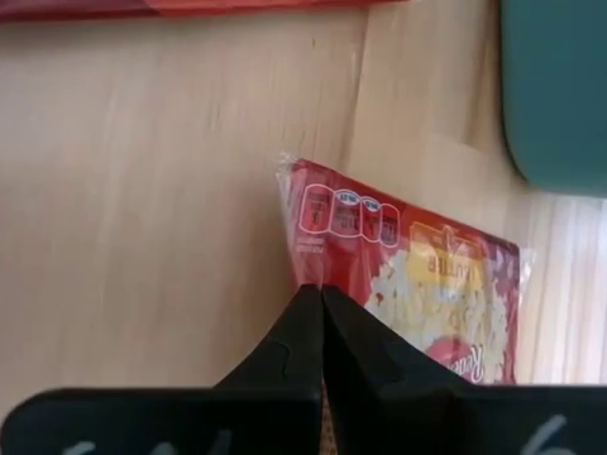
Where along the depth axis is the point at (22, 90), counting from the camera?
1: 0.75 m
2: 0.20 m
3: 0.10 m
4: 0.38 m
3
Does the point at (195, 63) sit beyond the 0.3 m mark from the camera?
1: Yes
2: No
2
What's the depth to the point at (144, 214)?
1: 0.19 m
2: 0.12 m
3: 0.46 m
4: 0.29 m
2
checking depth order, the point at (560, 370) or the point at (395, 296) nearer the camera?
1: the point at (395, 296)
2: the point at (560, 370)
1
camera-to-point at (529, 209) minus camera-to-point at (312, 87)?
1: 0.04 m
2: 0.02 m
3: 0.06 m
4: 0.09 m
4
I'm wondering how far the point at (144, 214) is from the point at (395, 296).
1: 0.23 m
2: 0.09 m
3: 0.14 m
2
